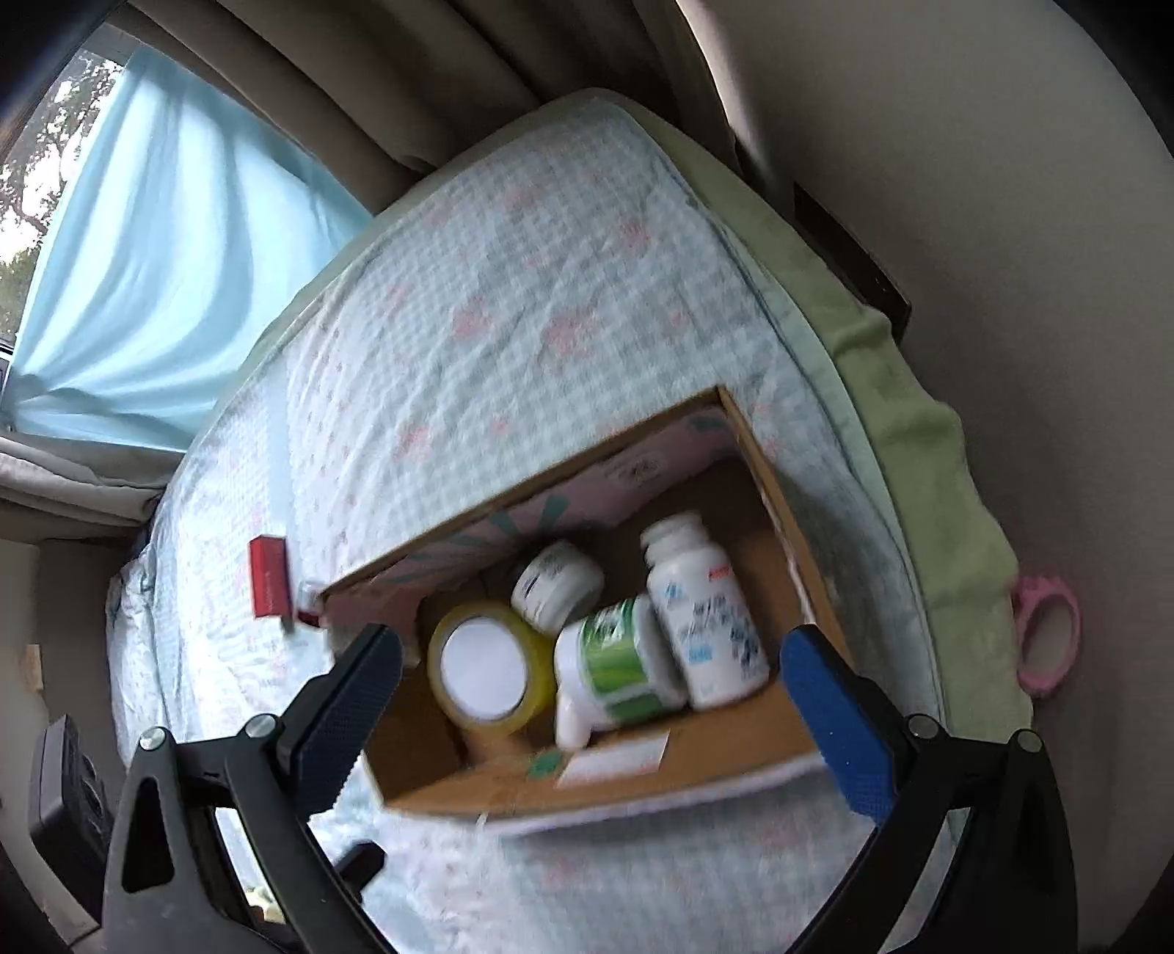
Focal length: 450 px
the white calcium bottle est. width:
0.05 meters
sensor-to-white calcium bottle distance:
0.23 meters
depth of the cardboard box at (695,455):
0.25 meters
